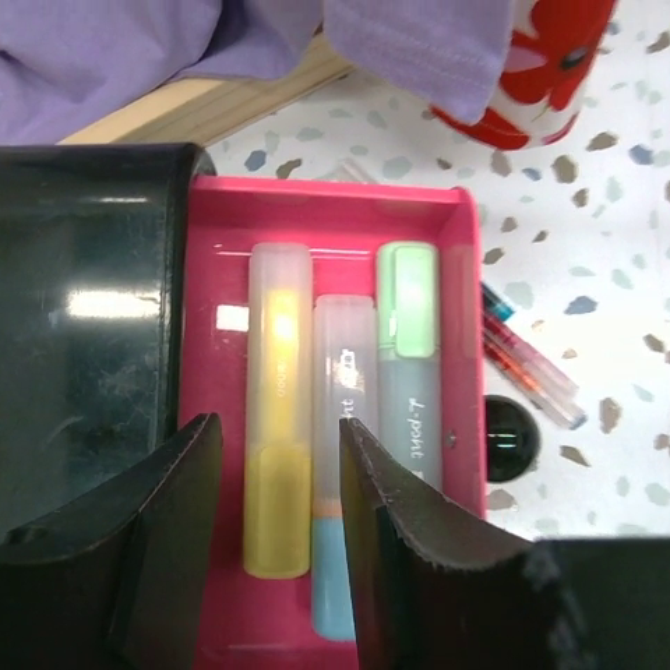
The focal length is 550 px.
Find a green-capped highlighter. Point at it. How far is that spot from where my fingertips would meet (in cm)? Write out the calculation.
Where the fingertips would meet: pixel (278, 429), depth ≈ 14.8 cm
Green-capped highlighter: pixel (409, 412), depth ≈ 19.4 cm
Forward = object depth - fingertip depth = 19.4 - 14.8 = 4.6 cm
Right of the fingertips ≈ 4.4 cm
Down from the fingertips ≈ 0.2 cm
Total distance = √(forward² + right² + down²) = √(4.6² + 4.4² + 0.2²) = 6.4 cm
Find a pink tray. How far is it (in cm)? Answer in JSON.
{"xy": [254, 620], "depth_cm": 19.2}
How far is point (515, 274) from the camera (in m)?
0.335
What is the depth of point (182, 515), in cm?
9.7
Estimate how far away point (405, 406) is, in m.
0.195
